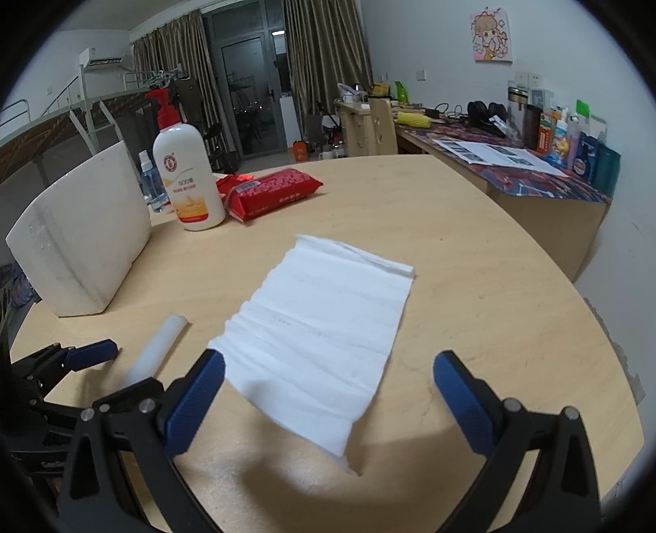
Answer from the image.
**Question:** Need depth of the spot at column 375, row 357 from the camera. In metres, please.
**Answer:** Approx. 0.146 m

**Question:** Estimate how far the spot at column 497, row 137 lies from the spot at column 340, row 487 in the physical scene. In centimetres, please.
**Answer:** Approx. 99.1 cm

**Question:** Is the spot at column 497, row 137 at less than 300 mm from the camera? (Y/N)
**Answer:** N

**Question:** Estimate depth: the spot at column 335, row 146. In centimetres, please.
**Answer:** Approx. 245.3 cm

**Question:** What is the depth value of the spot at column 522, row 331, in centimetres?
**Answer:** Approx. 14.2 cm

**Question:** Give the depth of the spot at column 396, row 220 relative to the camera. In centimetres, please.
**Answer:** Approx. 26.2 cm

